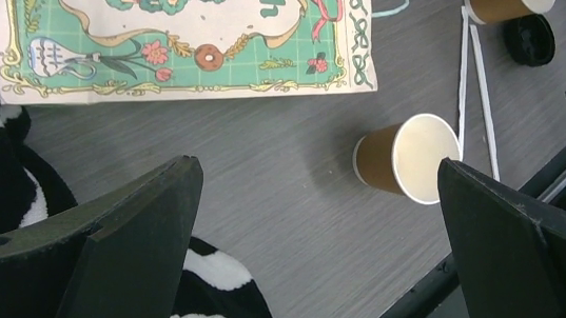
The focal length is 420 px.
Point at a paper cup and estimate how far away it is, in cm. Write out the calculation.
Pixel: (397, 158)
Edges: (394, 193), (422, 113)
Apparent size = √((422 - 394)² + (193 - 113)²) = 85 px
True size ≈ 8.2 cm
Distance from the camera = focal length · true size / apparent size = 420 · 8.2 / 85 = 40.5 cm
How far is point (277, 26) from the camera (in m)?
0.320
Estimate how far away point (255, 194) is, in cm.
40.7
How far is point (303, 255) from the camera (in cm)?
42.5
